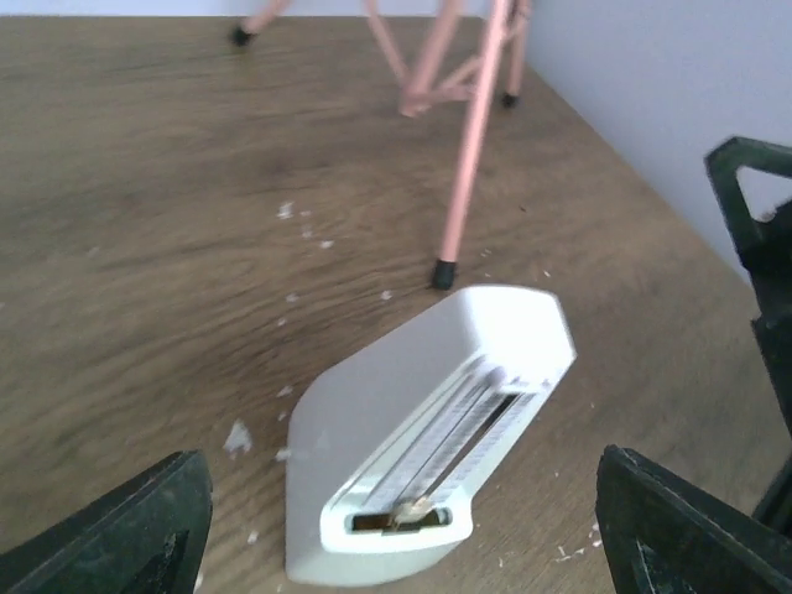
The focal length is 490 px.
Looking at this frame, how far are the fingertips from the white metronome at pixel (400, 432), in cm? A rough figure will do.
9 centimetres.
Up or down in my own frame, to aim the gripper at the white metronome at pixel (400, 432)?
Down.
